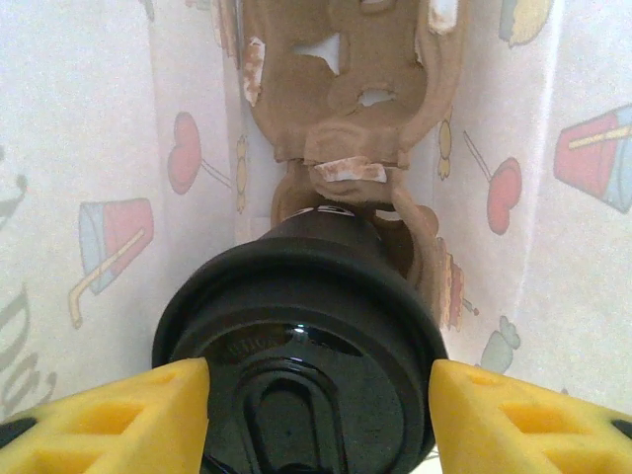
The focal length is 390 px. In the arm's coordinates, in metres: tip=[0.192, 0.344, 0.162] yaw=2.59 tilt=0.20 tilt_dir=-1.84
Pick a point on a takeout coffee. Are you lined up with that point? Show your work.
Takeout coffee: at (296, 296)
Spot straight below the gripper: (321, 379)
Offset right in the image ≈ -0.005 m
Offset up in the image ≈ 0.022 m
Image right, in the arm's axes = (cos(yaw), sin(yaw)) = (cos(2.59), sin(2.59)) = (-0.852, 0.524)
Image up, in the arm's axes = (-sin(yaw), cos(yaw)) = (-0.524, -0.852)
Move = offset right · image right + offset up · image up = -0.005 · (-0.852, 0.524) + 0.022 · (-0.524, -0.852) = (-0.007, -0.021) m
Goal = tip + move = (0.192, 0.344) + (-0.007, -0.021) = (0.185, 0.323) m
Length of the move = √((-0.007)² + (-0.021)²) = 0.022 m
Lined up (within 0.02 m)? 0.022 ≥ 0.02, so no
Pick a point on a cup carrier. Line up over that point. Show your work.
Cup carrier: at (346, 79)
Spot straight below the gripper: (321, 379)
Offset right in the image ≈ 0.006 m
Offset up in the image ≈ 0.082 m
Image right, in the arm's axes = (cos(yaw), sin(yaw)) = (cos(2.59), sin(2.59)) = (-0.852, 0.524)
Image up, in the arm's axes = (-sin(yaw), cos(yaw)) = (-0.524, -0.852)
Move = offset right · image right + offset up · image up = 0.006 · (-0.852, 0.524) + 0.082 · (-0.524, -0.852) = (-0.048, -0.067) m
Goal = tip + move = (0.192, 0.344) + (-0.048, -0.067) = (0.144, 0.277) m
Length of the move = √((-0.048)² + (-0.067)²) = 0.082 m
Lined up to begin with (within 0.02 m)? 0.082 ≥ 0.02, so no
